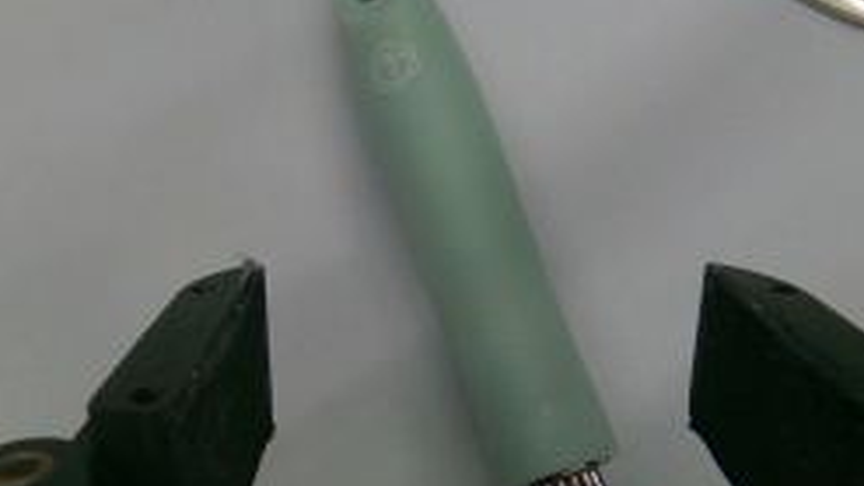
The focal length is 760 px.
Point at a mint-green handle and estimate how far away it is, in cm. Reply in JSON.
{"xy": [435, 145], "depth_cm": 14.8}
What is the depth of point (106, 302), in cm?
16.3
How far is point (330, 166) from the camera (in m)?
0.171
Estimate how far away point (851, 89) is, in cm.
17.5
